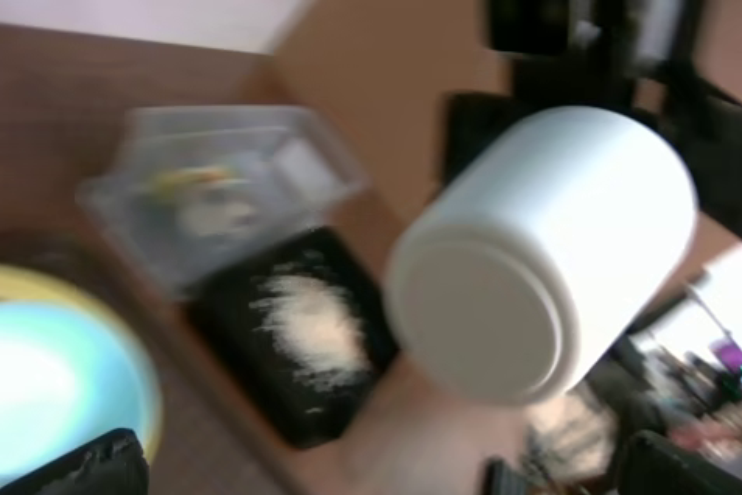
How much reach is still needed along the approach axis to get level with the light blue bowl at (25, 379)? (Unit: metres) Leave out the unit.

0.190

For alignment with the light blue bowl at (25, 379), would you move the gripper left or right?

left

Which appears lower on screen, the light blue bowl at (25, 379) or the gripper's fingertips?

the gripper's fingertips

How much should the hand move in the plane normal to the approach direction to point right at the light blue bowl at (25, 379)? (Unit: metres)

left 0.226 and down 0.126

